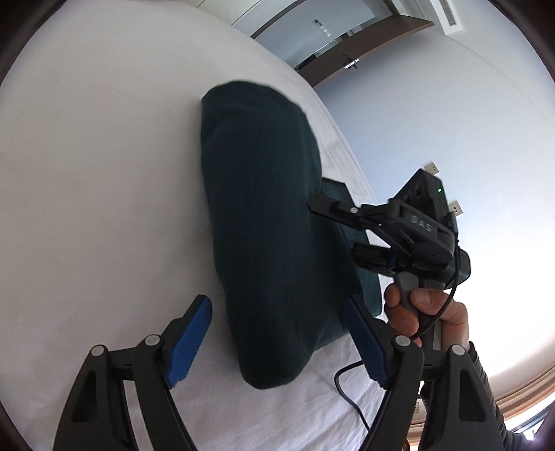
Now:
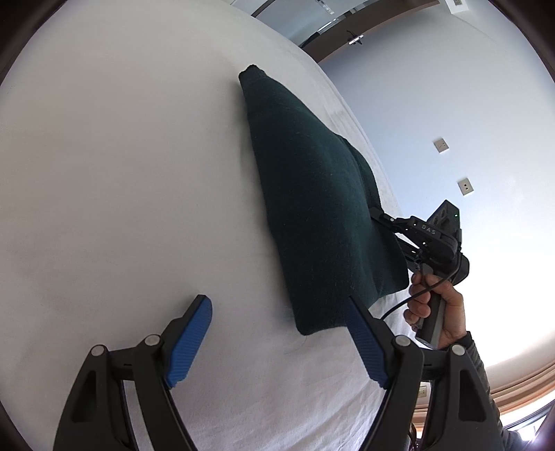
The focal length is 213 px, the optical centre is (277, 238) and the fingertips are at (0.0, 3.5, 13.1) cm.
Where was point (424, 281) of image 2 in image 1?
[406, 300]
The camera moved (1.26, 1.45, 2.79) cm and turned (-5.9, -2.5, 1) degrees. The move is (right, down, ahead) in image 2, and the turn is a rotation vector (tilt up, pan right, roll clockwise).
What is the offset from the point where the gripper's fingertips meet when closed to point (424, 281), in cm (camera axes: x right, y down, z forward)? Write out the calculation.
In image 1: (406, 300)
Lens distortion: too large to triangulate
Depth by eye ≈ 23.6 cm
Right of the camera ≈ 20.0 cm
Down from the camera ≈ 5.9 cm
From the fingertips = (right, down, depth) − fingertips = (20.0, 5.9, 23.6) − (0.0, 3.5, 13.1) = (20.0, 2.4, 10.5) cm
Between the fingers? no
